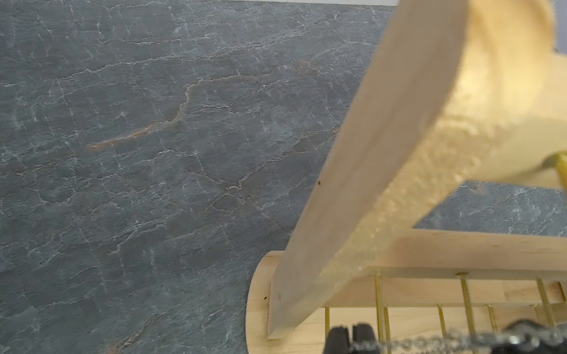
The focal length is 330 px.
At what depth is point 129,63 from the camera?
0.381 m

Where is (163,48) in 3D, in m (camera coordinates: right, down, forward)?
(-0.131, -0.136, 0.394)

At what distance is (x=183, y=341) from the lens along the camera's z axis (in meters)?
0.274

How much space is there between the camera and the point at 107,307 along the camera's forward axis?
0.281 meters

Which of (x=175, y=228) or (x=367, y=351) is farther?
(x=175, y=228)

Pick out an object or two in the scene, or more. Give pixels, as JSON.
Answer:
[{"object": "necklace", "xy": [427, 342]}]

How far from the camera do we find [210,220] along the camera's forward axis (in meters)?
0.316

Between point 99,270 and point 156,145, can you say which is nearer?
point 99,270

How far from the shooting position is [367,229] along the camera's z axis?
6.9cm

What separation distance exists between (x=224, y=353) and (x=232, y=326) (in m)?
0.018

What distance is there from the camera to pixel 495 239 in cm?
13.4

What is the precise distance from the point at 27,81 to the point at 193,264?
23.3cm

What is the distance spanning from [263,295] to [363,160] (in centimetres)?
23.8

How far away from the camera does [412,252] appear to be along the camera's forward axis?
0.425ft

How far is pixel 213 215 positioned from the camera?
1.042 feet

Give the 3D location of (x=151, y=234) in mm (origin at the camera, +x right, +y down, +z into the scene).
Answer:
(-107, 44, 306)

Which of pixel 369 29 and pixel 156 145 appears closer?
pixel 156 145

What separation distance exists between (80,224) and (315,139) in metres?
0.221
